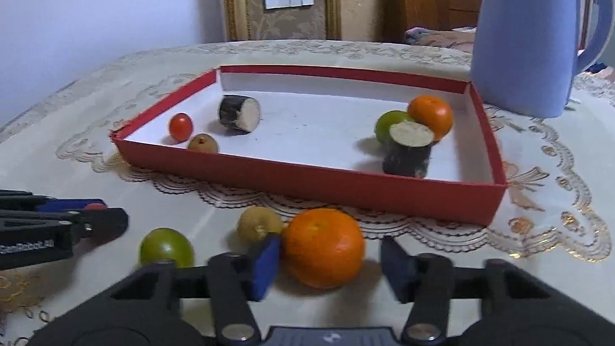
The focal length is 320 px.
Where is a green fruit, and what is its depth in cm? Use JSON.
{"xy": [167, 248], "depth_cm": 14.8}
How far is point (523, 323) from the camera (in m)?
0.052
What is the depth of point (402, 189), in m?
0.189
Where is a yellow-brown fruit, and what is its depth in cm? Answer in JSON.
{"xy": [259, 224], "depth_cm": 17.3}
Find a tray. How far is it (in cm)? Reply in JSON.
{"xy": [306, 180], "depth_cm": 20.6}
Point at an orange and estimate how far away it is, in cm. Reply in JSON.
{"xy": [324, 248], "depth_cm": 13.4}
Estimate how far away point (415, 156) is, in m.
0.215
